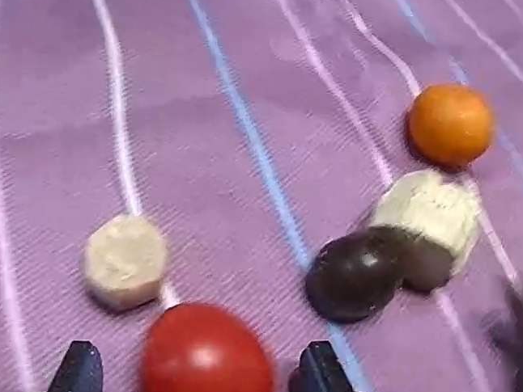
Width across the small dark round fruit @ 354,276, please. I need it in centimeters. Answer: 2.9 cm
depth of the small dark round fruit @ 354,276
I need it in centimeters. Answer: 13.0 cm
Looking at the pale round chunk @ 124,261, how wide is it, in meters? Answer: 0.021 m
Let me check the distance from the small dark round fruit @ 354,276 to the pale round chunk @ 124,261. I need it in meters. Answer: 0.061 m
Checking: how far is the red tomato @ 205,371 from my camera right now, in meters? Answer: 0.105 m
